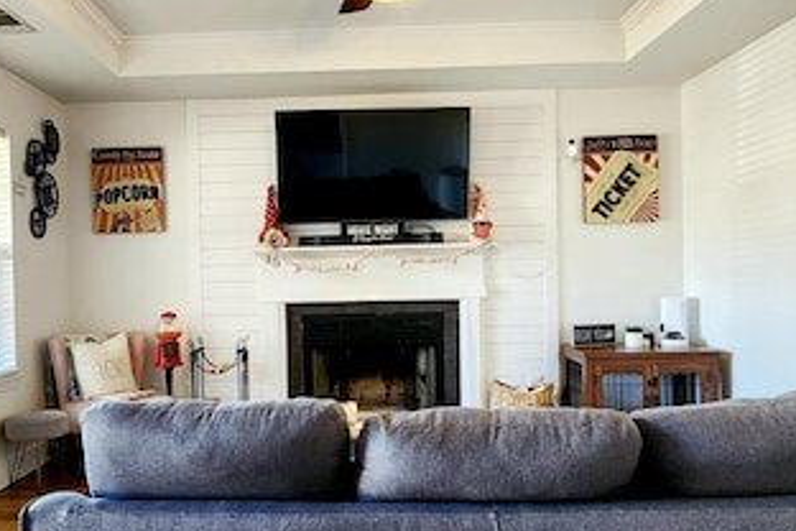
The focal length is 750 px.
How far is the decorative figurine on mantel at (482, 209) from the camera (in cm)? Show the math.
Endpoints: (480, 184), (480, 242)
Real span ≈ 38.5 cm
Apparent span = 242 - 184 = 58 px
Depth = focal length × real span / apparent span = 750 × 38.5 / 58 = 497.8 cm
